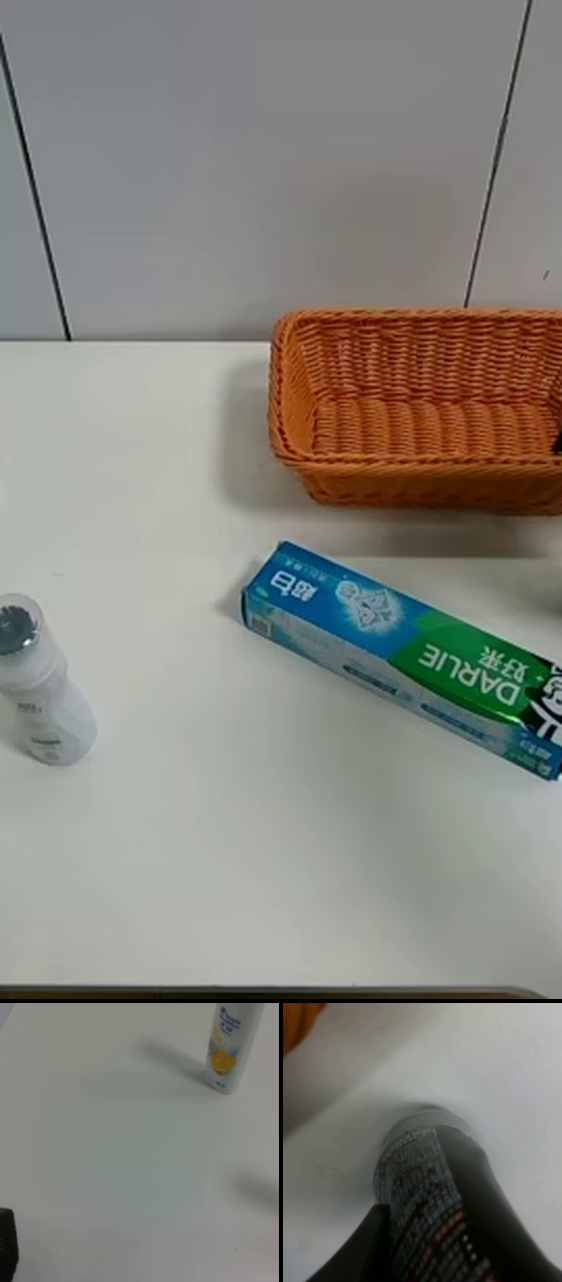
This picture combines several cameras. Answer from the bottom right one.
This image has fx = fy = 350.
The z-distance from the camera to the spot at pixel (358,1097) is 17.3 centimetres.
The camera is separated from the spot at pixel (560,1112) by 16.5 centimetres.
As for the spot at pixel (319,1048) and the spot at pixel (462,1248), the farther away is the spot at pixel (319,1048).
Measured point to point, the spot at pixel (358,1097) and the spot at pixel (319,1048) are 2.9 centimetres apart.
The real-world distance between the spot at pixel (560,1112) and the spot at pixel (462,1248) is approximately 11.7 centimetres.
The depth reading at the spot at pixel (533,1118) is 16.8 centimetres.
